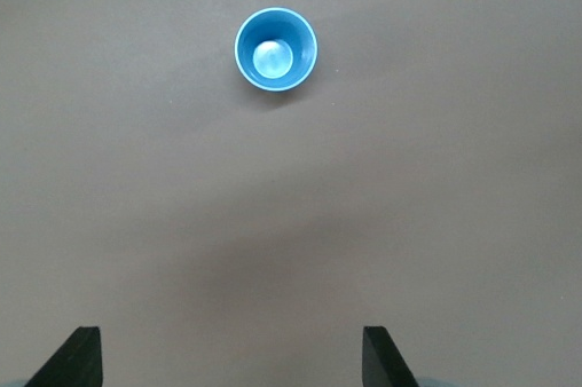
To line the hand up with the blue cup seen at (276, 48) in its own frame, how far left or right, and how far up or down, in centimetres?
It's 3 centimetres to the right and 17 centimetres up in the gripper's frame.

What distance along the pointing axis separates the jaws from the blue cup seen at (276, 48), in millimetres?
Around 373 millimetres forward.

